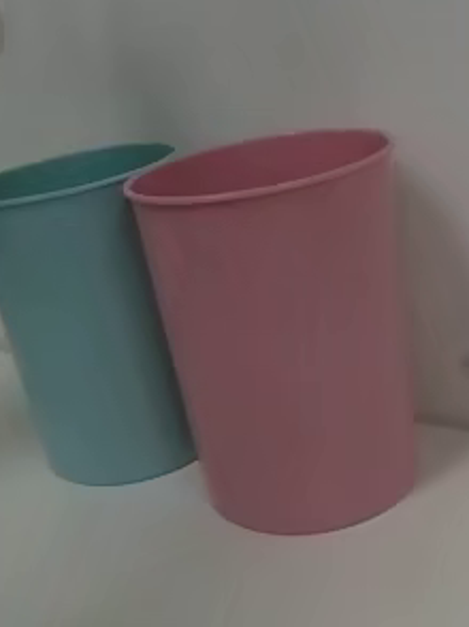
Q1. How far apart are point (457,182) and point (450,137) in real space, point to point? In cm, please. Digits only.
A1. 2.9

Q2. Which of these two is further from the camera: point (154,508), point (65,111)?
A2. point (65,111)

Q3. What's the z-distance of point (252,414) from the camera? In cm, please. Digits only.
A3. 50.1

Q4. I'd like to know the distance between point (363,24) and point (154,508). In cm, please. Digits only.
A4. 35.2

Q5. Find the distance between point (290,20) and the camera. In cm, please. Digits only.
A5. 57.5

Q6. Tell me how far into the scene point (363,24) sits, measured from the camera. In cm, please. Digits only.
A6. 54.6

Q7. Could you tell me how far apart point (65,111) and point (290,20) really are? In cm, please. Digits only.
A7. 24.0

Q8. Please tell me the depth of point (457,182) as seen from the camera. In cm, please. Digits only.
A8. 54.9

